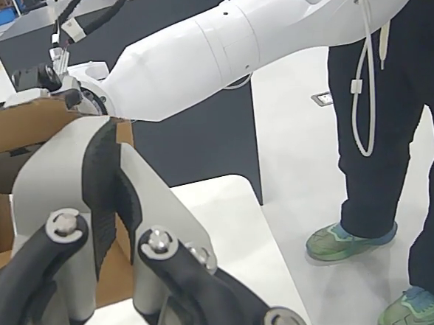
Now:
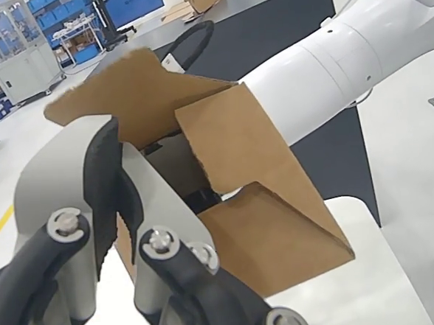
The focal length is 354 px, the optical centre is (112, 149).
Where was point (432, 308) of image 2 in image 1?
[298, 276]
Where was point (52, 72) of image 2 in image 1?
out of view
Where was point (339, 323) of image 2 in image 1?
hidden
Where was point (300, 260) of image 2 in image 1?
hidden
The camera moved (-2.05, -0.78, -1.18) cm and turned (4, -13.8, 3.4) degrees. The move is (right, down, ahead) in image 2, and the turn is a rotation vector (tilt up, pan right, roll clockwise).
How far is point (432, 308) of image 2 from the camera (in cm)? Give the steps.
Same point in image 1: (298, 276)
Lens distortion: too large to triangulate
Estimated depth ≈ 93.6 cm
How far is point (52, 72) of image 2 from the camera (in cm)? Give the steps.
Same point in image 1: out of view, so can't triangulate
Estimated depth ≈ 591.8 cm
